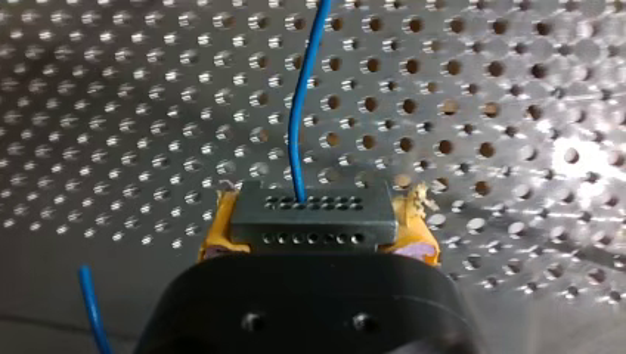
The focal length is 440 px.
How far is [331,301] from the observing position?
76mm

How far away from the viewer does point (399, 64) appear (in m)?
0.23

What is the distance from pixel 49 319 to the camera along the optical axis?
0.30 m

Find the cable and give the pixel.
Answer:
[296,124]

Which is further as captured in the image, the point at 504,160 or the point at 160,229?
the point at 160,229

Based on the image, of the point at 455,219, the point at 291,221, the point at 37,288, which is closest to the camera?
the point at 291,221

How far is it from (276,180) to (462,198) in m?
0.10

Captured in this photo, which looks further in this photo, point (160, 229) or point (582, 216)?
point (160, 229)

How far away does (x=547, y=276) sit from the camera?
232 mm

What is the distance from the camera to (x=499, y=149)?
0.740 ft

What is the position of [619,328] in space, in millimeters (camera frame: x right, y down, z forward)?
(160, 76, 229)

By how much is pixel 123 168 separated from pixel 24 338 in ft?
0.50

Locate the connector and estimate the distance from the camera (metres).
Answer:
[310, 211], 0.115 metres

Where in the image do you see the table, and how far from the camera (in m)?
(502, 87), 0.220 m

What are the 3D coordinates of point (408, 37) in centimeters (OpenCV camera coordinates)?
(4.9, -7.3, 22.4)

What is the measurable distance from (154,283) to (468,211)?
0.19 meters

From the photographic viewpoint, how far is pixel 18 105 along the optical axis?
0.900ft

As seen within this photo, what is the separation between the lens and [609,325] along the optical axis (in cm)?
23.0

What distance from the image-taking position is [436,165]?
0.764 feet

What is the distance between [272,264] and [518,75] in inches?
7.28
